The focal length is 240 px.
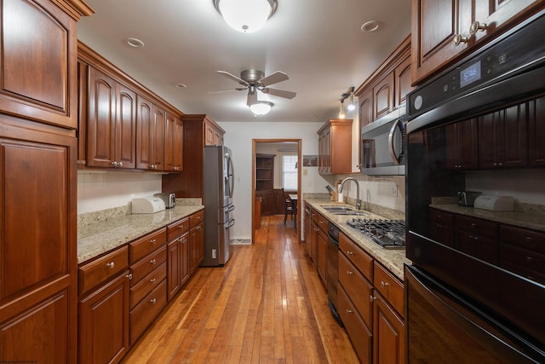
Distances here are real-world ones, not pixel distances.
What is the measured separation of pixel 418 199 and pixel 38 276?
62.8 inches

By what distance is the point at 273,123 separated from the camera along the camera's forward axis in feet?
15.9

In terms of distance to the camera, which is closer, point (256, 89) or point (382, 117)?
point (382, 117)

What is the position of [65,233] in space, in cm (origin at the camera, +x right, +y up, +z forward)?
(-101, -25, 120)

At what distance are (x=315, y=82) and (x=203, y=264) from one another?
2919 mm

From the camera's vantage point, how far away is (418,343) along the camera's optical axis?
931 millimetres

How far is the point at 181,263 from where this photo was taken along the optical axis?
2783 mm

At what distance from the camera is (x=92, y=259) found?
1402mm

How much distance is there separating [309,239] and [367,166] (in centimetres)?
203

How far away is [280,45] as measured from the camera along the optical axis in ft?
6.69

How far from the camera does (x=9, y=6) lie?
0.96 metres

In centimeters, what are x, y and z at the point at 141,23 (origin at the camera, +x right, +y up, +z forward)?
(-93, 113, 175)

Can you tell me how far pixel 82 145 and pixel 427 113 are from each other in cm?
215

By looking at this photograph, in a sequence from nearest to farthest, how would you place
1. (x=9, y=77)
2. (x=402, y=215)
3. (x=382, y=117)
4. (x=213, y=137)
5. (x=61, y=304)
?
(x=9, y=77) < (x=61, y=304) < (x=382, y=117) < (x=402, y=215) < (x=213, y=137)

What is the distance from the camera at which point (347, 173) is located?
370 centimetres

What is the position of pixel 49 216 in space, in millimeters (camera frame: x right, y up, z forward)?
(-1017, -159, 1117)

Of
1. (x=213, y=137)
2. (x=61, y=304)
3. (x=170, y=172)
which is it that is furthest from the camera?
(x=213, y=137)

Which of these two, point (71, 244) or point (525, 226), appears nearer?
point (525, 226)

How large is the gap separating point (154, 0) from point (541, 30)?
184cm

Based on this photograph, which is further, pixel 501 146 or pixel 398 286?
pixel 398 286

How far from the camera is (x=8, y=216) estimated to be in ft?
3.14

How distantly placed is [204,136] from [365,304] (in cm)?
301

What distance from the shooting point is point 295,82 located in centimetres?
282
